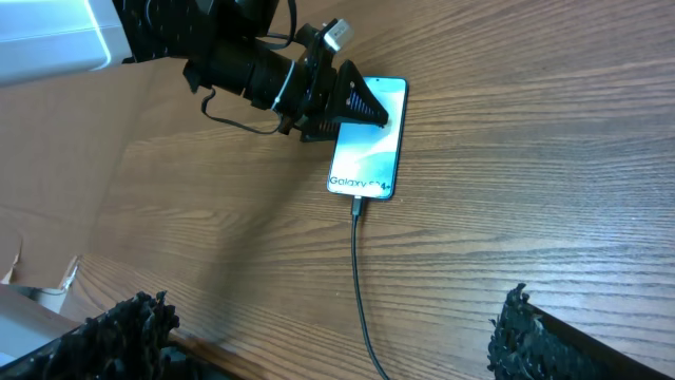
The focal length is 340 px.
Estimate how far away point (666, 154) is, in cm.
26.1
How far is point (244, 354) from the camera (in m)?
0.429
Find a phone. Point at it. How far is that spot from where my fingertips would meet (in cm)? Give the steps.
Where the fingertips would meet: pixel (333, 314), depth ≈ 9.5 cm
Phone: pixel (362, 175), depth ≈ 39.9 cm
Forward = object depth - fingertip depth = 39.9 - 9.5 = 30.4 cm
Right of the fingertips ≈ 3.2 cm
Down from the fingertips ≈ -5.0 cm
Total distance = √(forward² + right² + down²) = √(30.4² + 3.2² + (-5.0)²) = 31.0 cm
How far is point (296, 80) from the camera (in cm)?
34.2
